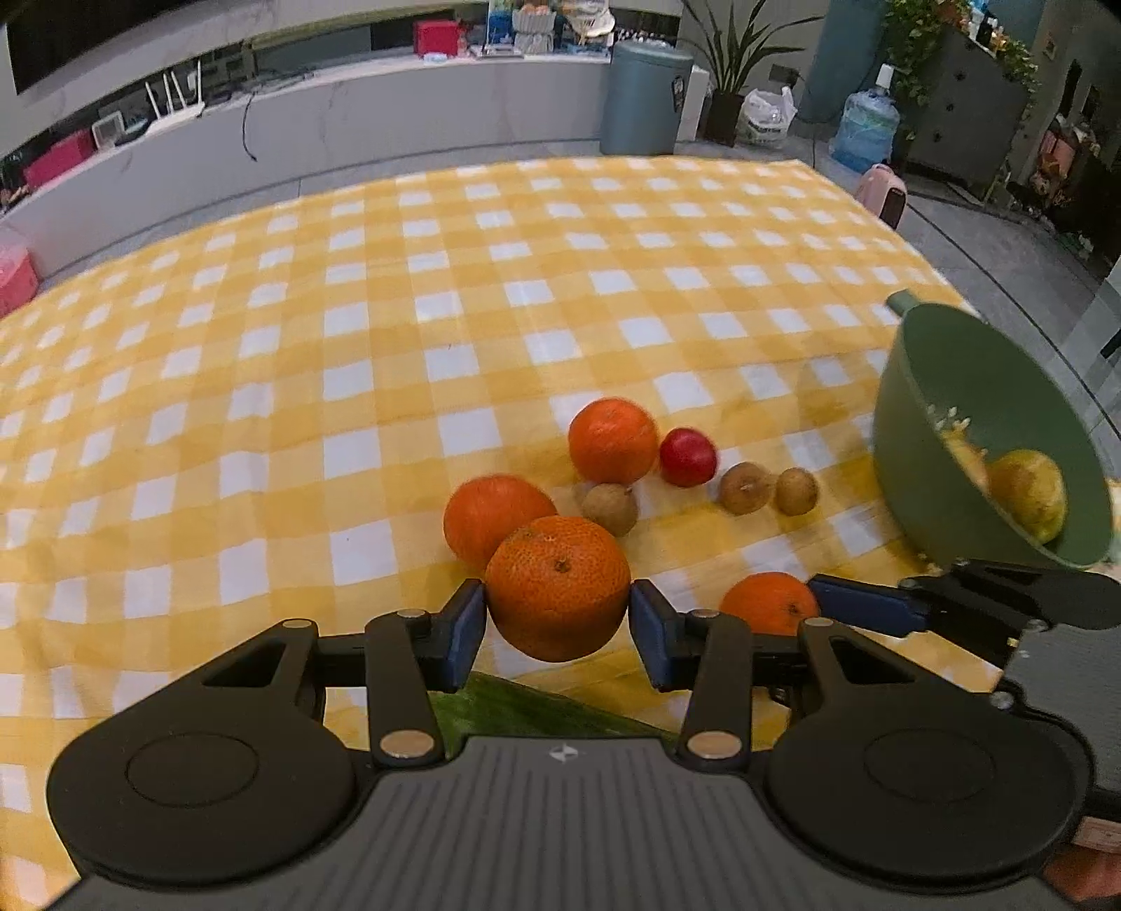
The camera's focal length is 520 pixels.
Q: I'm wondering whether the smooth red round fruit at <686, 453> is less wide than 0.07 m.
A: yes
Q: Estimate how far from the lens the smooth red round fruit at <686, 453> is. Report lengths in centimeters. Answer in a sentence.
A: The range from the camera to the smooth red round fruit at <686, 453> is 25.6 cm.
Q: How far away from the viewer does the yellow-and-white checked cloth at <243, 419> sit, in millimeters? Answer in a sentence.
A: The distance between the lens and the yellow-and-white checked cloth at <243, 419> is 267 mm.
